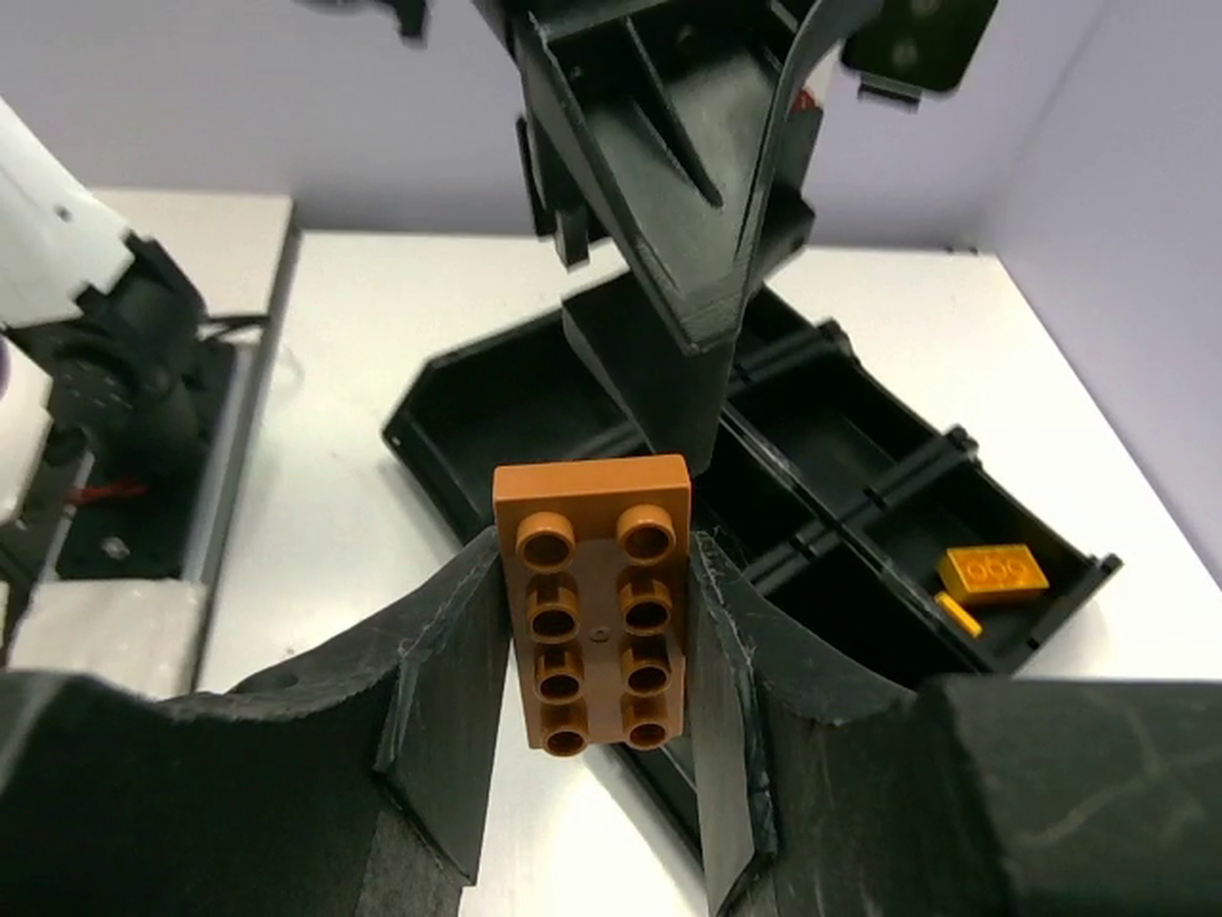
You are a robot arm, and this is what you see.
the orange plate vs the orange brick closest - The orange plate.
the orange brick end-to-end length - 7.0 cm.
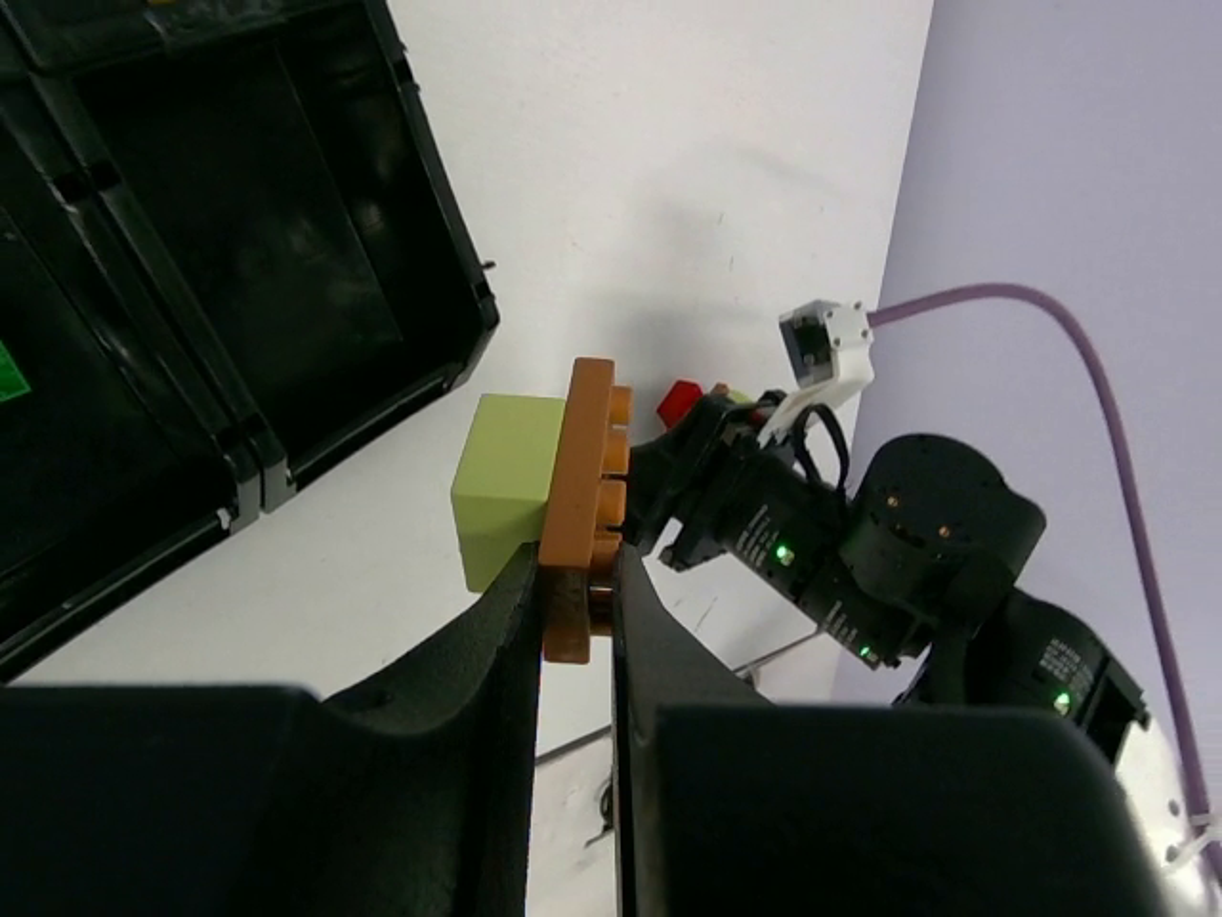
the orange lego end-to-end length - 6.6 cm.
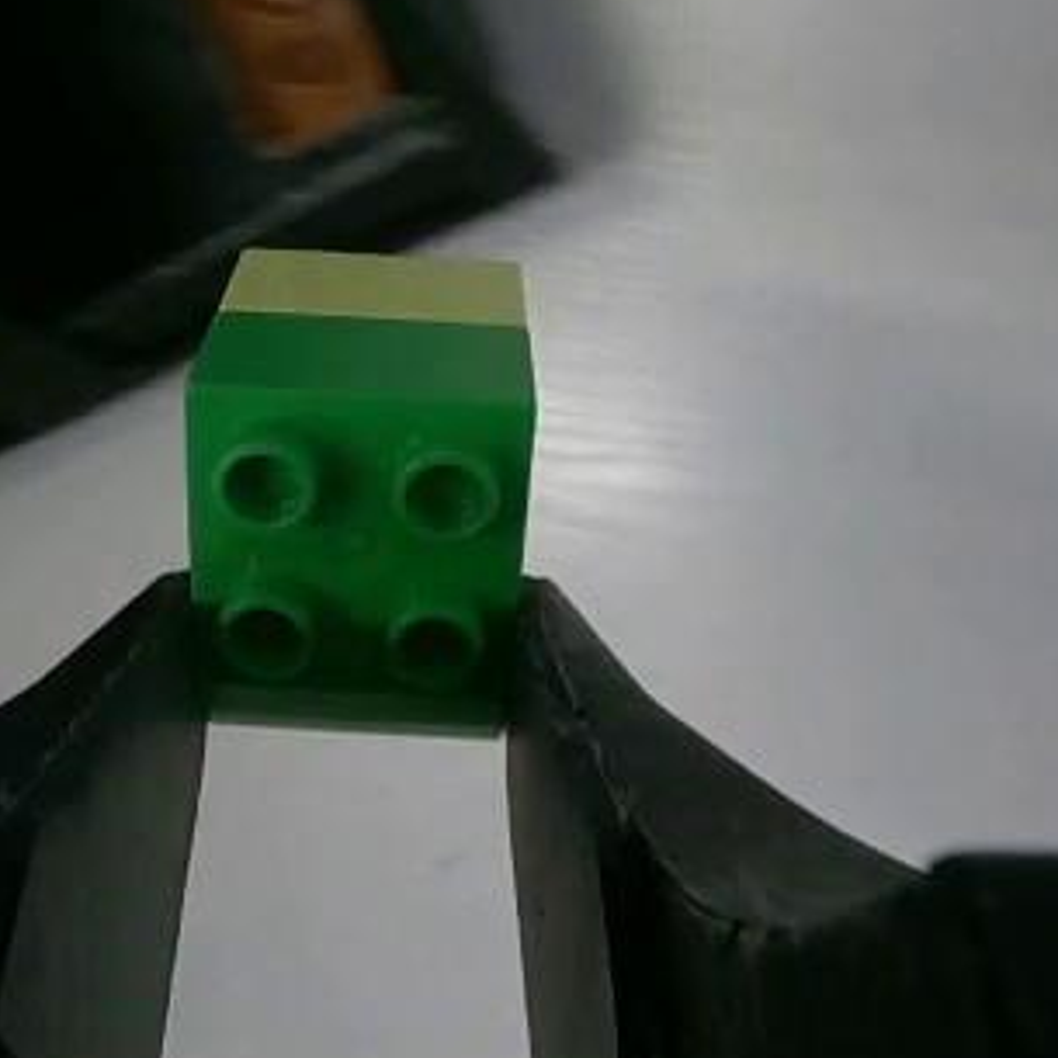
the green lego at pixel column 365, row 518 end-to-end length - 4.8 cm.
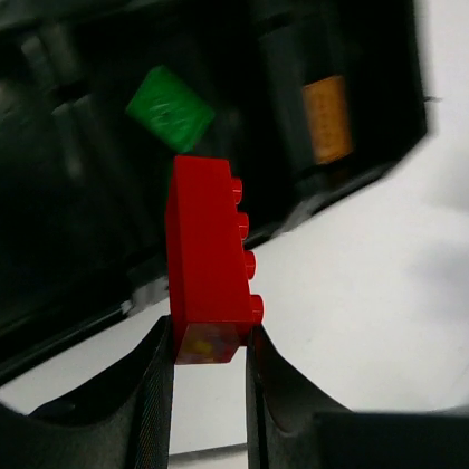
the red brick end-to-end length - 6.8 cm.
